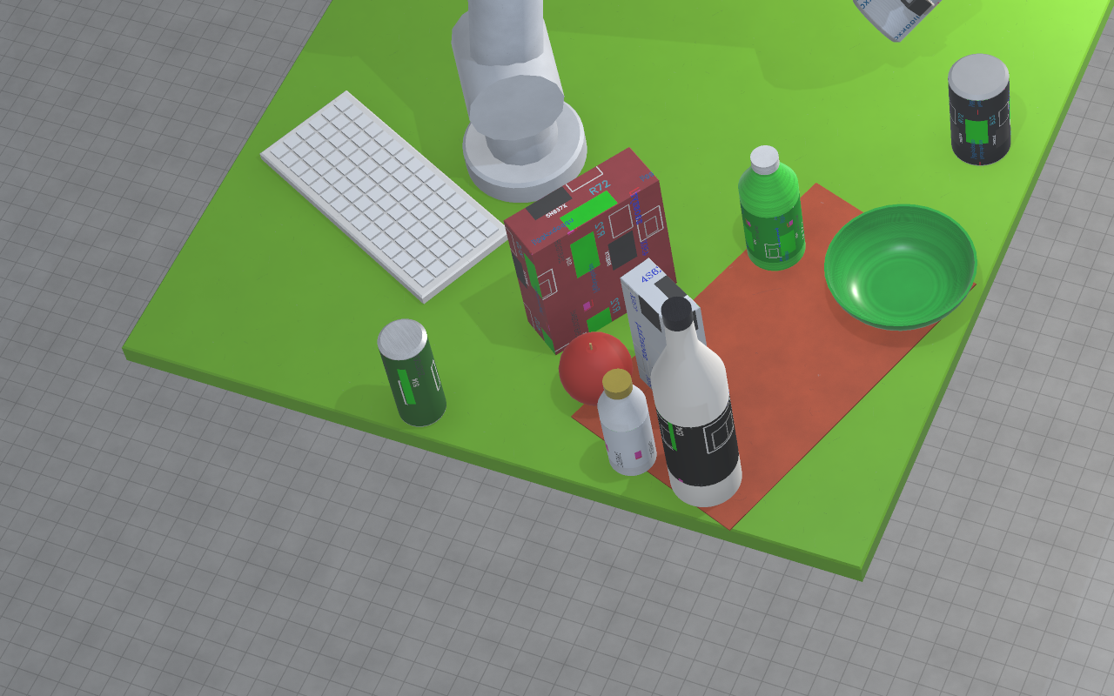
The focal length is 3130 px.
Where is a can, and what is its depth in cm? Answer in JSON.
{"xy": [412, 372], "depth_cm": 329.0}
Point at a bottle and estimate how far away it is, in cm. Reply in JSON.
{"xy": [626, 424], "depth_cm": 322.3}
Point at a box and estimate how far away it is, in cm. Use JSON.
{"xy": [587, 247], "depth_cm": 330.4}
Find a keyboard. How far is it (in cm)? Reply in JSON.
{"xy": [385, 196], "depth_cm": 354.7}
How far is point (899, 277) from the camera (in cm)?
339.8
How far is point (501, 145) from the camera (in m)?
3.500
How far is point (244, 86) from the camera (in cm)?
494.2
